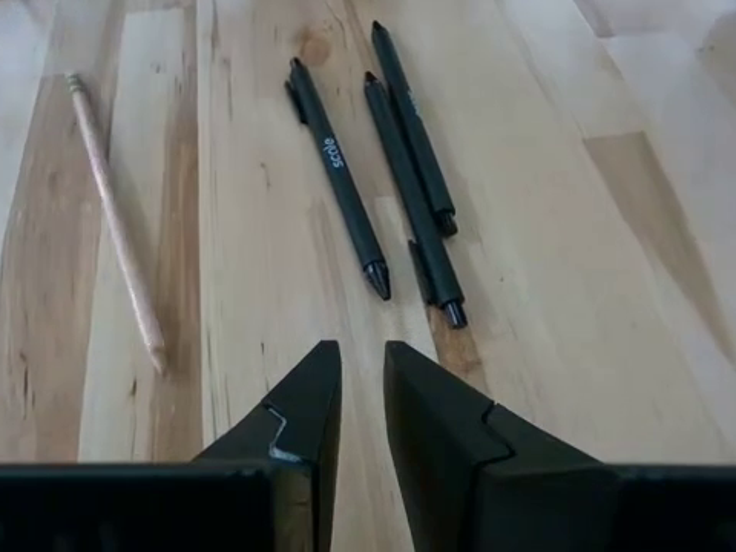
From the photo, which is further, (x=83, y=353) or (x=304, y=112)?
(x=304, y=112)

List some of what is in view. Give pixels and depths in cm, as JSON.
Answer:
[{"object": "pencil", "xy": [115, 215], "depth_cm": 21.0}]

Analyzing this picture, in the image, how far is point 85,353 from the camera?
179mm

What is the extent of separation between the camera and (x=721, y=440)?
6.62 inches

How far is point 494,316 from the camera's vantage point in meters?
0.192

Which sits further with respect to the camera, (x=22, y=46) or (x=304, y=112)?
(x=22, y=46)

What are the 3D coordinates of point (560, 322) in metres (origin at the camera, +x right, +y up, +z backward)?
(0.071, -0.018, -0.192)

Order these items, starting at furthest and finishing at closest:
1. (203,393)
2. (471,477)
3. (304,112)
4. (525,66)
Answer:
(525,66), (304,112), (203,393), (471,477)

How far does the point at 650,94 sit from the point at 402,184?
0.140 meters

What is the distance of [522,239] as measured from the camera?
211 millimetres

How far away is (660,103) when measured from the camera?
25.4 cm

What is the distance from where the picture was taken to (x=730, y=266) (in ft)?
0.679

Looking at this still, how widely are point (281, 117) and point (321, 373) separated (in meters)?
0.188

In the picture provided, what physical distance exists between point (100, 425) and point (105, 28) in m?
0.238

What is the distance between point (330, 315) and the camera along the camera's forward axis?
18.9 cm

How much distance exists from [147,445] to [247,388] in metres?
0.038

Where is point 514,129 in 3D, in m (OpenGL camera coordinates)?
(0.069, 0.070, -0.243)

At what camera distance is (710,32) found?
28.3 centimetres
